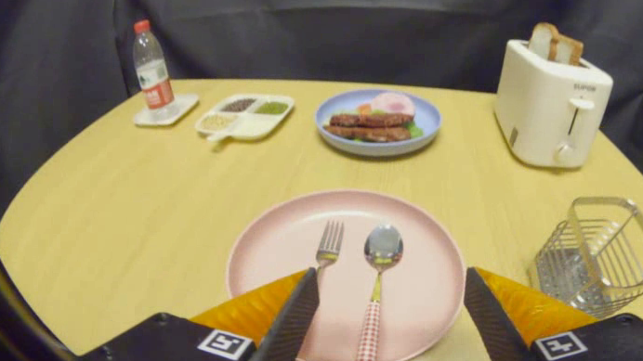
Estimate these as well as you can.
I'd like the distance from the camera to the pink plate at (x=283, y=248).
about 0.28 m
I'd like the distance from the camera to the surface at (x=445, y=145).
about 0.42 m
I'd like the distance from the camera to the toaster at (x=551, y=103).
about 0.28 m
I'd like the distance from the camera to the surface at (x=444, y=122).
about 0.48 m
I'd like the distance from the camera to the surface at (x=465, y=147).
about 0.41 m
